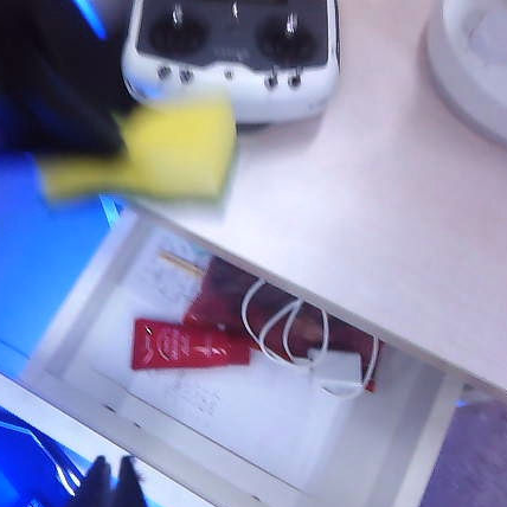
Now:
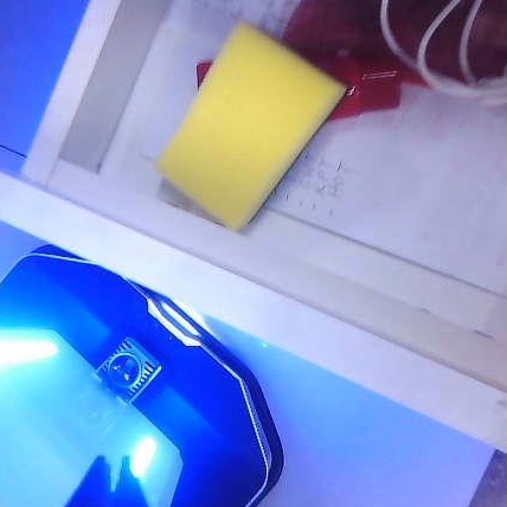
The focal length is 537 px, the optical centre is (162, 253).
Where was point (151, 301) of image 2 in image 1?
[59, 467]
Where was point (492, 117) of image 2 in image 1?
[300, 379]
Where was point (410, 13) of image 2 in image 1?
[258, 314]
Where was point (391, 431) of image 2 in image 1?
out of view
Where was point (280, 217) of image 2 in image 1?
[176, 423]
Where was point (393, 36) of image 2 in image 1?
[248, 324]
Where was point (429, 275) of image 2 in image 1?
[261, 473]
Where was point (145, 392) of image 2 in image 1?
out of view
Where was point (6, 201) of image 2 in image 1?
[22, 405]
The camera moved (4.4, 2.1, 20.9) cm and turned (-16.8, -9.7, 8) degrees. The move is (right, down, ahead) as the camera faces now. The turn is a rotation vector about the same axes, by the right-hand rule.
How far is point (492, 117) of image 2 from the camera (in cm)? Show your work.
Match in image 1: (300, 379)
Lens distortion: small
Without the rotation = (300, 379) rotated by (16.8, 9.7, -8) degrees = (405, 194)
Disparity in x = 405 - 492 = -87 px
Pixels from centre = 405 - 162 = 243 px
Depth = (focal length * move right - pixels from centre * move ahead) / disparity = (537 * 4.4 - 243 * 20.9) / (-87) = (2362.8 - 5078.7) / (-87) = -2715.9 / (-87) = 31.2 cm
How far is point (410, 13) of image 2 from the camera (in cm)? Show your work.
Match in image 1: (258, 314)
Lens distortion: small
Without the rotation = (258, 314) rotated by (16.8, 9.7, -8) degrees = (355, 133)
Disparity in y = 133 - 13 = 120 px
Pixels from centre = 133 - 253 = -120 px
Depth = (focal length * move down - pixels from centre * move ahead) / disparity = (537 * 2.1 - (-120) * 20.9) / 120 = (1127.7 - (-2508)) / 120 = 3635.7 / 120 = 30.3 cm
